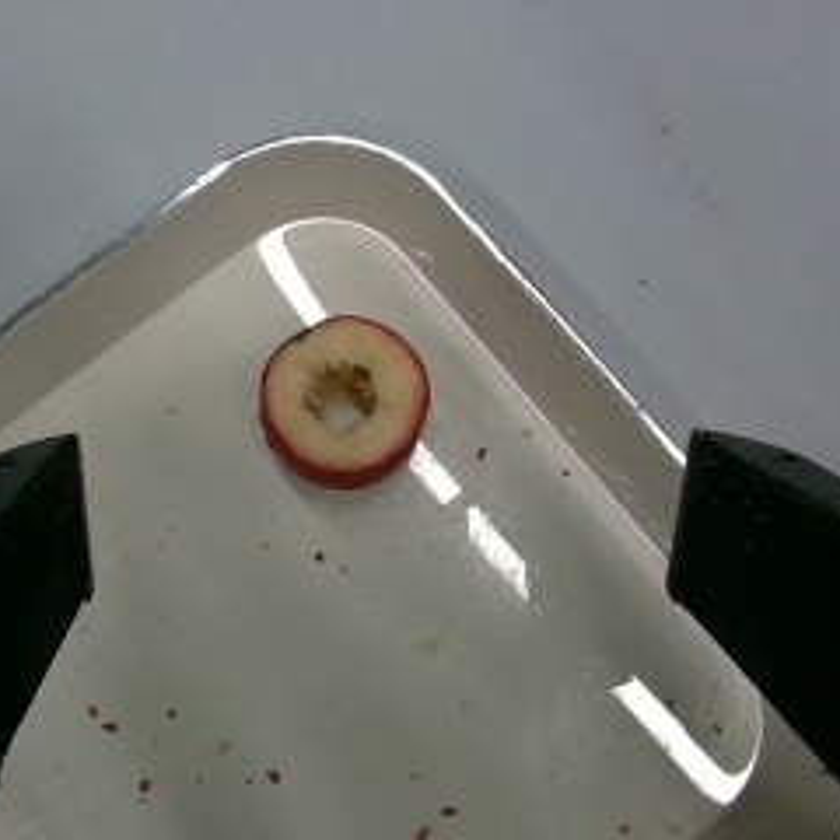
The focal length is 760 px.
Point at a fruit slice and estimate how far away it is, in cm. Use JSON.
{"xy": [344, 386], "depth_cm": 13.2}
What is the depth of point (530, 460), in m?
0.140
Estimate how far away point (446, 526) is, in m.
0.139
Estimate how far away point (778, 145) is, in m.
0.149
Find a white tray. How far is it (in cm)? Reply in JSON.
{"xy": [397, 659], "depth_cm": 13.5}
